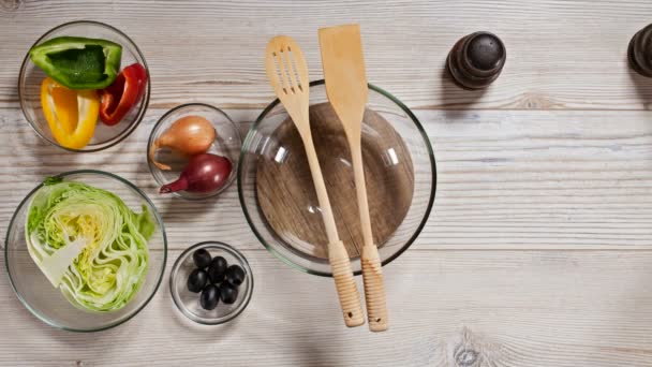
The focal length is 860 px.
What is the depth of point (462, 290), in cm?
90.1
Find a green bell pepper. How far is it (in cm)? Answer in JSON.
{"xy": [78, 61], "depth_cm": 83.8}
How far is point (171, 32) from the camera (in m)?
0.89
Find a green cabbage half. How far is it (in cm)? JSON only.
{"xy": [88, 244], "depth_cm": 81.5}
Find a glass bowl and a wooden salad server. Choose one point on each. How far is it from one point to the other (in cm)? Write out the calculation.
Glass bowl: pixel (296, 194), depth ≈ 86.9 cm
Wooden salad server: pixel (352, 121), depth ≈ 81.3 cm
Offset across the image ≈ 8.9 cm
Depth offset = 86.9 - 81.3 = 5.6 cm
Distance = sqrt(offset across the image^2 + depth offset^2) = sqrt(8.9^2 + 5.6^2) = 10.5 cm
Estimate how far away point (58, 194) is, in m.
0.83
